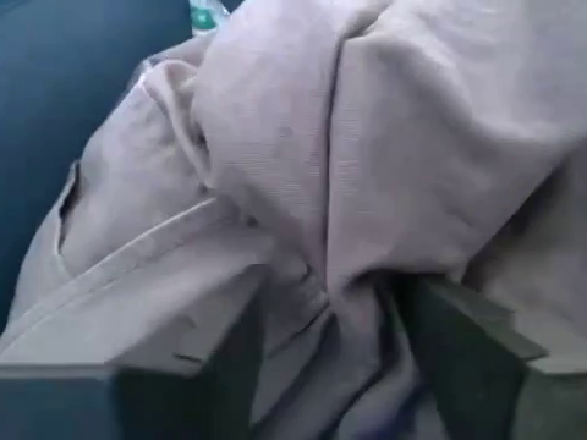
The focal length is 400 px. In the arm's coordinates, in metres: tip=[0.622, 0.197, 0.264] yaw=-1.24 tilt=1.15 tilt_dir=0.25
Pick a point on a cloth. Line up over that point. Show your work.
Cloth: pixel (361, 138)
Going straight down, the gripper lands at: (336, 288)
Offset right in the image ≈ -0.003 m
Offset up in the image ≈ 0.015 m
Image right, in the arm's axes = (cos(yaw), sin(yaw)) = (cos(-1.24), sin(-1.24)) = (0.325, -0.946)
Image up, in the arm's axes = (-sin(yaw), cos(yaw)) = (0.946, 0.325)
Move = offset right × image right + offset up × image up = -0.003 × (0.325, -0.946) + 0.015 × (0.946, 0.325) = (0.013, 0.008) m
New position = tip + move = (0.622, 0.197) + (0.013, 0.008) = (0.635, 0.205) m
Distance to move = √(0.013² + 0.008²) = 0.015 m
Already lined up (within 0.02 m)? 0.015 < 0.02, so yes
